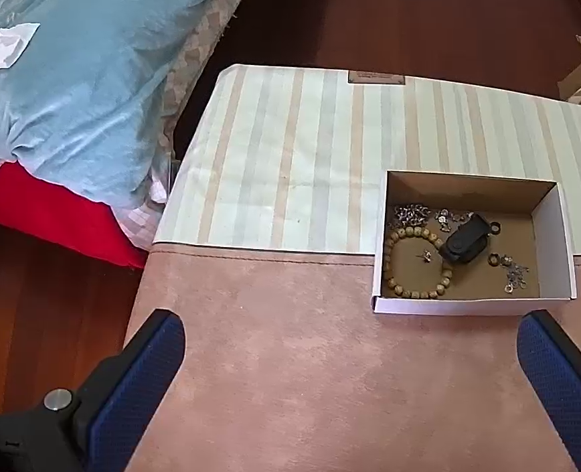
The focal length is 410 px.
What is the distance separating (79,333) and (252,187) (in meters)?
0.717

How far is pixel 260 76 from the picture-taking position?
0.528 meters

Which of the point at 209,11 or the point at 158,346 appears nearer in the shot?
the point at 158,346

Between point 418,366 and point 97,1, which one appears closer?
point 418,366

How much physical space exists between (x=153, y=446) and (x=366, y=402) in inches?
8.73

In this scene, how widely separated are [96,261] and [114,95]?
649 mm

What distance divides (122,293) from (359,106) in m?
0.725

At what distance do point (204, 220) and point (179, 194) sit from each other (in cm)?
5.0

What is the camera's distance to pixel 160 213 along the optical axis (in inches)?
22.53

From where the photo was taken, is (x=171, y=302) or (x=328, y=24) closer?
(x=171, y=302)

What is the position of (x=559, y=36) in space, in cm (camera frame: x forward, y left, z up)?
(105.4, -90.6, 67.1)

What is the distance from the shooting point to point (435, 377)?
35.8 cm

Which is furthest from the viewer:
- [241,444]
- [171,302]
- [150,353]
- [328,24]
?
[328,24]

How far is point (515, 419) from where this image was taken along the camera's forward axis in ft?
1.071

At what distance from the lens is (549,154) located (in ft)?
1.387

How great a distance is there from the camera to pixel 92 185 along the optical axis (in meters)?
0.458

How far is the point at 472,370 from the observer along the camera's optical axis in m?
0.353

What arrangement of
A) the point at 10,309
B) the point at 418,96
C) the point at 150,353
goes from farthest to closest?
the point at 10,309 > the point at 418,96 > the point at 150,353

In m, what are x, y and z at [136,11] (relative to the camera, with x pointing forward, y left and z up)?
(0.438, 0.206, 0.274)

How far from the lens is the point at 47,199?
57.1 centimetres

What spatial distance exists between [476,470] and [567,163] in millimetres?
371

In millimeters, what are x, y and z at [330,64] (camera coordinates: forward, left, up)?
(1111, -109, 494)

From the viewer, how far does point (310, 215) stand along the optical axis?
44.1 cm
